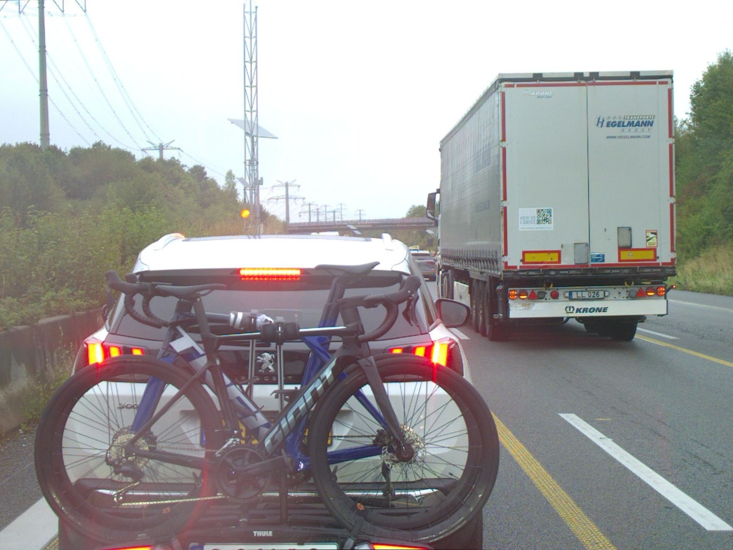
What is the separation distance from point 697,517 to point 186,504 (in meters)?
3.96

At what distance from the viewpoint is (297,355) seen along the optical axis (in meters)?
5.59

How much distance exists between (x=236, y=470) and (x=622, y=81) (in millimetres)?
17849

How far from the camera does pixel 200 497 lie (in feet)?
19.1

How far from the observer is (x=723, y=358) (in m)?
21.8

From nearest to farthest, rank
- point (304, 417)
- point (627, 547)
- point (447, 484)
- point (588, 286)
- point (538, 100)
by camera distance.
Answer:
point (304, 417) → point (447, 484) → point (627, 547) → point (538, 100) → point (588, 286)

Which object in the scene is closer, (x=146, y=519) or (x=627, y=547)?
(x=146, y=519)

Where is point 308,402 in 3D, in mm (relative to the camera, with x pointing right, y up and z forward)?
(-224, -491, 6082)

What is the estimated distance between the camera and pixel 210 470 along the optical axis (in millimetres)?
6112

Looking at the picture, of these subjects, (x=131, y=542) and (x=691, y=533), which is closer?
(x=131, y=542)

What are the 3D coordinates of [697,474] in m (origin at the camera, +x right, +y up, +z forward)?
(2.25, -1.35, 10.72)

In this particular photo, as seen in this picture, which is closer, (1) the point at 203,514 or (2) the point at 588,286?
(1) the point at 203,514

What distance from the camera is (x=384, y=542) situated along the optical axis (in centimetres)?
572

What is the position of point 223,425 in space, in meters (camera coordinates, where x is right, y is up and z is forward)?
(-0.53, -0.55, 5.76)

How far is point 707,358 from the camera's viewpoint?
72.0 feet

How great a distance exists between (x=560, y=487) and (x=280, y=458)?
4785mm

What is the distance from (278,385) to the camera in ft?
20.1

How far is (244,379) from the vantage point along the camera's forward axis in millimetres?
6075

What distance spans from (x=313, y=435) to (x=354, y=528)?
1.45ft

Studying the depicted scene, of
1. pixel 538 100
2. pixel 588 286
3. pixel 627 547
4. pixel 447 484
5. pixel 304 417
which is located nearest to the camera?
pixel 304 417

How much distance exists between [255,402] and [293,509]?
2.01 ft

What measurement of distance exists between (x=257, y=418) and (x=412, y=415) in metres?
0.64

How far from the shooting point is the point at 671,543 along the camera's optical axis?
324 inches
